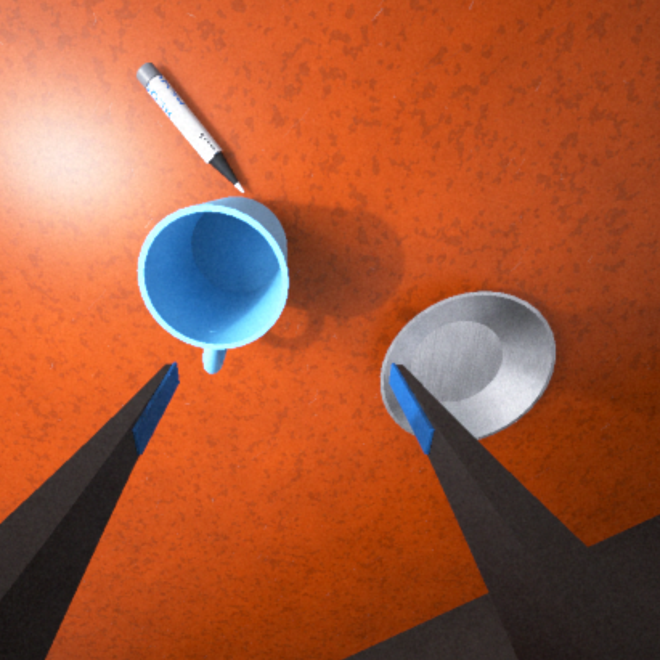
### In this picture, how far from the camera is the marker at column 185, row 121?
20.5 centimetres

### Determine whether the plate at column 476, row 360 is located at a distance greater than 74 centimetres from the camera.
nope

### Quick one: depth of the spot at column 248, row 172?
23.5 centimetres

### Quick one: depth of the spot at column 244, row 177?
23.6 centimetres

